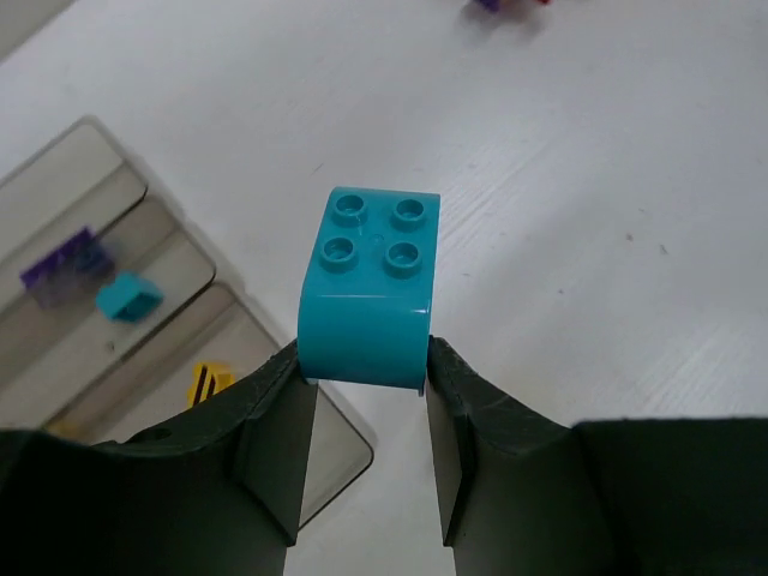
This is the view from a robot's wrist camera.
What width must the gripper clear to close on the teal block located at (x=366, y=293), in cm?
Roughly 3.1 cm.

